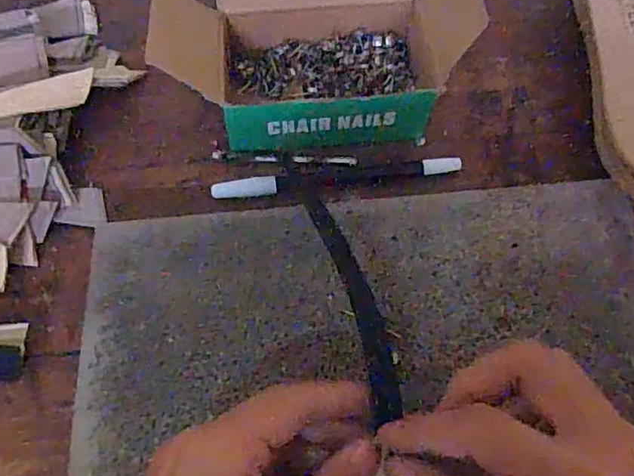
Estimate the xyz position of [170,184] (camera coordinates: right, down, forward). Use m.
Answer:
(-0.085, -0.031, 0.333)

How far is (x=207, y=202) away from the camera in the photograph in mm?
325

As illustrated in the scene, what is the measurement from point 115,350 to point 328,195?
135 millimetres

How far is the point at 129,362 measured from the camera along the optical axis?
278mm

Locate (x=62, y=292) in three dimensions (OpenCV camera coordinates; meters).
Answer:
(-0.135, 0.028, 0.307)

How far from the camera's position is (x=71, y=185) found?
0.321 metres

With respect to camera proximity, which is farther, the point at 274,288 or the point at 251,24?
the point at 251,24

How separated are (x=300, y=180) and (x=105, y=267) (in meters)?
0.113

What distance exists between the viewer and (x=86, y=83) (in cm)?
31.7

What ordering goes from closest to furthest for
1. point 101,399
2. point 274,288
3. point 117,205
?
point 101,399 < point 274,288 < point 117,205

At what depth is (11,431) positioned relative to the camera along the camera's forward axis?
0.280 m

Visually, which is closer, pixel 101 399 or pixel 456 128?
pixel 101 399

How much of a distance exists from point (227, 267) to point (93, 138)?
11.3 cm

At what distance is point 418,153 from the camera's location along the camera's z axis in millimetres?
336

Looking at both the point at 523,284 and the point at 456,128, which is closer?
the point at 523,284

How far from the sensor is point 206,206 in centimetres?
32.1

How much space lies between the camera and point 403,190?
0.323 meters

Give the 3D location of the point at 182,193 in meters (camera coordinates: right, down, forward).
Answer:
(-0.078, -0.026, 0.330)

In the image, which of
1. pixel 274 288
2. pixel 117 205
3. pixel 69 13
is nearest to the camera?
pixel 274 288

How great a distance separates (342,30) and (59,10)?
0.622ft

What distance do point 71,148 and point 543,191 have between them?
0.880 feet

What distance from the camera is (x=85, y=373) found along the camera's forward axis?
0.274 metres

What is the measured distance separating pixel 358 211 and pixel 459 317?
77mm
